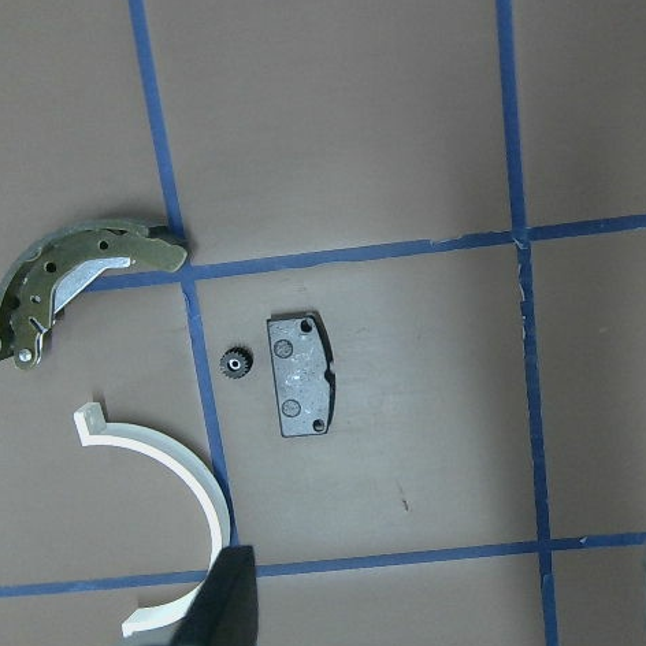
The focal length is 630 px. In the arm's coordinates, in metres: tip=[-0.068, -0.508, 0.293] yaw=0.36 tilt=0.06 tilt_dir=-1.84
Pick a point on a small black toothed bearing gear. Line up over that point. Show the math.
Small black toothed bearing gear: pixel (237, 360)
Where the gripper would land: (429, 340)
Offset right in the picture: about -0.138 m
Offset up in the picture: about -0.011 m
Picture right, in the arm's axes = (cos(yaw), sin(yaw)) = (cos(0.36), sin(0.36)) = (0.936, 0.352)
Picture up, in the arm's axes = (-sin(yaw), cos(yaw)) = (-0.352, 0.936)
Move = offset right * picture right + offset up * picture up = -0.138 * (0.936, 0.352) + (-0.011) * (-0.352, 0.936) = (-0.125, -0.059) m
New position = tip + move = (-0.068, -0.508) + (-0.125, -0.059) = (-0.193, -0.567) m
Distance to move = sqrt((-0.125)^2 + (-0.059)^2) = 0.138 m
Already lined up (within 0.02 m)? 0.138 >= 0.02, so no
